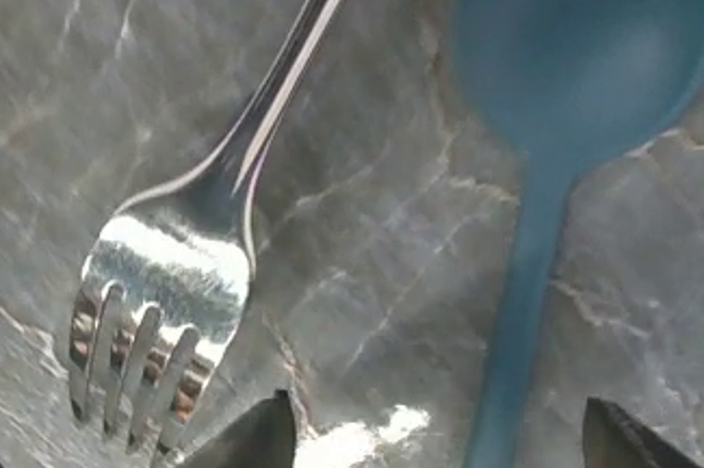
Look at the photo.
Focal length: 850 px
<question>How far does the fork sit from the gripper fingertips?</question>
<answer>52 millimeters</answer>
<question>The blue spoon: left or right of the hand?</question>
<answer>Right</answer>
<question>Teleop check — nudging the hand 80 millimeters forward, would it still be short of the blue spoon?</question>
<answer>No</answer>
